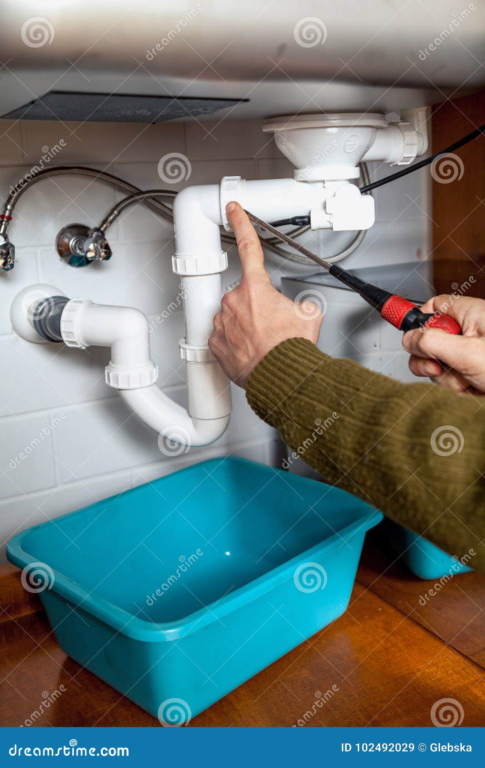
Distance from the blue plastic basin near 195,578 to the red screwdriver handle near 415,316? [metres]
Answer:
around 0.40 metres
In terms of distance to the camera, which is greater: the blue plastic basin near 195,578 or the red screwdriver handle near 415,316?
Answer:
the blue plastic basin
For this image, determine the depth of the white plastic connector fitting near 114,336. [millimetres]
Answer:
around 1010 millimetres
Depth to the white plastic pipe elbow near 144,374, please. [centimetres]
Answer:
around 102 centimetres
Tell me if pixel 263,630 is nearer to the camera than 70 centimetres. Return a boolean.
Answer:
false
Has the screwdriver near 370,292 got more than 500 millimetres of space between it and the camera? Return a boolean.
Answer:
true
